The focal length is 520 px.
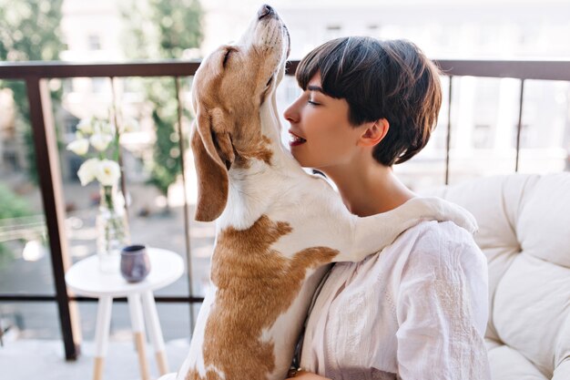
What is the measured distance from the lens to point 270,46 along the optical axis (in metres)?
1.21

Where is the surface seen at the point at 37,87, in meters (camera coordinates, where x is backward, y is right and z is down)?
(-2.25, -1.07, -0.44)

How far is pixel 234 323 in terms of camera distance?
1.14 metres

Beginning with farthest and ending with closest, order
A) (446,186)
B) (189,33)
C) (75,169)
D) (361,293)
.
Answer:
(75,169)
(189,33)
(446,186)
(361,293)

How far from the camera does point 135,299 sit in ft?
6.88

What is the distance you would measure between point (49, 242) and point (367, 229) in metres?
1.81

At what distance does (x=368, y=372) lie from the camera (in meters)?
1.06

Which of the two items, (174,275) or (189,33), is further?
(189,33)

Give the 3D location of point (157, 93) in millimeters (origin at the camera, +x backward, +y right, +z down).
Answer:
(-18656, -4563, -3467)

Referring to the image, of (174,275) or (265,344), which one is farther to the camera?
(174,275)

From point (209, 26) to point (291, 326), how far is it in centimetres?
1981

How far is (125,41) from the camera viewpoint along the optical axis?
18797mm

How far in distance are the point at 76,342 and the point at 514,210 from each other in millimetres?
2082

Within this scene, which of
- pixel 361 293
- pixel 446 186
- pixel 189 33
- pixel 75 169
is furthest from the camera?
pixel 75 169

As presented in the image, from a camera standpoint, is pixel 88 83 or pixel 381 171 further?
pixel 88 83

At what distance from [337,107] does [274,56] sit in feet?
0.69

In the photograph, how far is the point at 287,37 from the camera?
4.11ft

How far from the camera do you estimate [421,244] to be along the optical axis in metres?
1.03

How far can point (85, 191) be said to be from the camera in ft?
75.2

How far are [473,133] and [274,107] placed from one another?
74.3 ft

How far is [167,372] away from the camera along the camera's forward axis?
2.22 metres

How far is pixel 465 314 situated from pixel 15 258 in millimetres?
18760

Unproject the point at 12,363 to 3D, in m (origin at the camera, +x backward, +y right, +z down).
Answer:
(-2.45, -1.29, 0.82)
